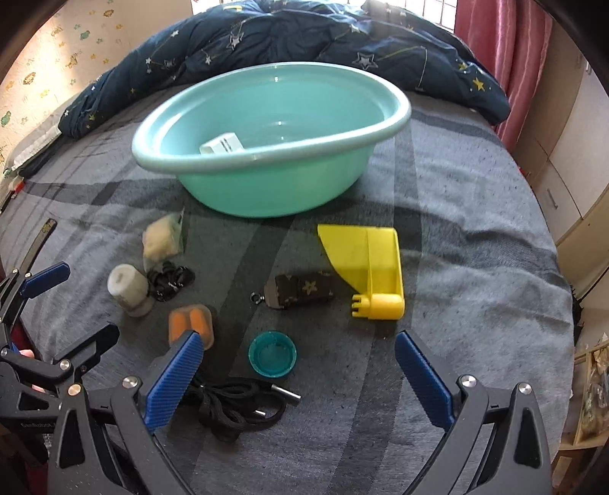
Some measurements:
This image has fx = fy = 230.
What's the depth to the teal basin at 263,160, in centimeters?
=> It's roughly 11.7 centimeters from the lens.
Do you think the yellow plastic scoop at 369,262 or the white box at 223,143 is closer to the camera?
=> It's the yellow plastic scoop.
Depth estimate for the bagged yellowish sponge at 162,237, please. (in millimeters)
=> I'd say 178 millimeters.
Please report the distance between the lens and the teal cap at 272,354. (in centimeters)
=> The camera is 14.3 centimeters from the teal cap at 272,354.
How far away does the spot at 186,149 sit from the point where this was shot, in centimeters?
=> Around 21.1 centimeters.
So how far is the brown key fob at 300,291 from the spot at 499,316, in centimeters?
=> Estimated: 16.8 centimeters.
